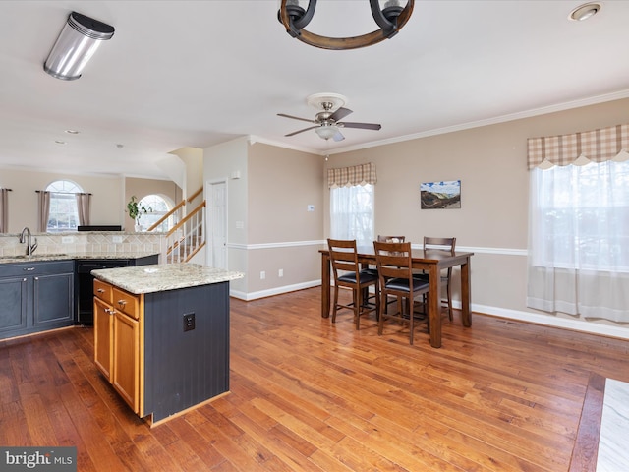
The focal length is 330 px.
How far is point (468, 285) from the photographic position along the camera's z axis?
3752mm

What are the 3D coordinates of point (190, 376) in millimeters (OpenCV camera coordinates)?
(-799, 900, 2096)

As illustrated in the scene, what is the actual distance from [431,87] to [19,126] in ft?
18.3

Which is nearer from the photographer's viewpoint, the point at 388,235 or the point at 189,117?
the point at 189,117

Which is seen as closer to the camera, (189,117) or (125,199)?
(189,117)

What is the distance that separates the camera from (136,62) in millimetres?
2699

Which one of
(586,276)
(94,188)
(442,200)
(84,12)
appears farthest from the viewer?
(94,188)

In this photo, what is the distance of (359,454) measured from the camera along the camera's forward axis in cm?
172

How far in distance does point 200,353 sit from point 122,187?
971 cm

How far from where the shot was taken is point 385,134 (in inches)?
193

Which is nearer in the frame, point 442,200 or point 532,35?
point 532,35

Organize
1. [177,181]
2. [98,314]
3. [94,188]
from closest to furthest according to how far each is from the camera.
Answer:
1. [98,314]
2. [177,181]
3. [94,188]

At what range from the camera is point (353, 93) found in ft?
11.0

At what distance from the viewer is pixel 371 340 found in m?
3.34

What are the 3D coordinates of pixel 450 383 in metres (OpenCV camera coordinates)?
(1.03, 1.11, 2.46)

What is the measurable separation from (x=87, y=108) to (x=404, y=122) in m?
3.90

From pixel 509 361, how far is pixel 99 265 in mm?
4325

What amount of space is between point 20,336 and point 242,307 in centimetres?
239

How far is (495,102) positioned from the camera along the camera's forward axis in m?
3.64

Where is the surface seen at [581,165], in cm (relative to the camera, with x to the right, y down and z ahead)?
(291, -77, 356)

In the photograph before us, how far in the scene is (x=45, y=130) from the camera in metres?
4.89

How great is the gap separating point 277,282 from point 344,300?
1.19 meters

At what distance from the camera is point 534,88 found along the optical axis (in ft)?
10.7
